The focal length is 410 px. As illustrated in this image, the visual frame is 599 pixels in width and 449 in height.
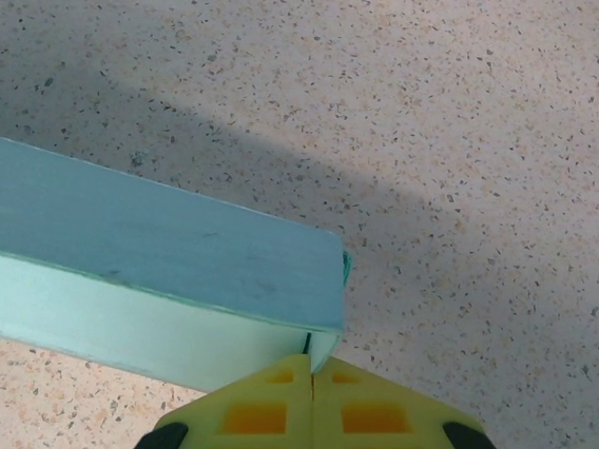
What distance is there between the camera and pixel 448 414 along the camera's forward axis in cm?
6.7

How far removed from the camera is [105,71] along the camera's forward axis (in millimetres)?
222

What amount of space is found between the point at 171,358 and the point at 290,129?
15.0 centimetres

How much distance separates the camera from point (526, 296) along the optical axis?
8.50 inches

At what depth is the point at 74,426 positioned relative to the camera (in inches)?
6.92

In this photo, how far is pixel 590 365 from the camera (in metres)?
0.21

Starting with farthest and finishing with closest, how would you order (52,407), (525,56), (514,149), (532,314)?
(525,56), (514,149), (532,314), (52,407)

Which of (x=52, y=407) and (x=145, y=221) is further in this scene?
(x=52, y=407)

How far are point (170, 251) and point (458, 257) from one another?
17.5 centimetres

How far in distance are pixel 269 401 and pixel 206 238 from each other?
3.5 cm

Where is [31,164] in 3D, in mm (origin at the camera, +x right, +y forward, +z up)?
(-59, 91, 13)

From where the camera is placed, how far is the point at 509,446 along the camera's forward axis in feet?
0.64

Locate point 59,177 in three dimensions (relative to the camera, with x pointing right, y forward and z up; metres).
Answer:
(-0.052, 0.090, 0.010)

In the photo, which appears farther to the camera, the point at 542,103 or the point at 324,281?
the point at 542,103

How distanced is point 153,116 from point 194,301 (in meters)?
0.17

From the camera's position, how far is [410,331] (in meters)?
0.20

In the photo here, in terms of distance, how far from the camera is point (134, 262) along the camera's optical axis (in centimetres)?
7.7
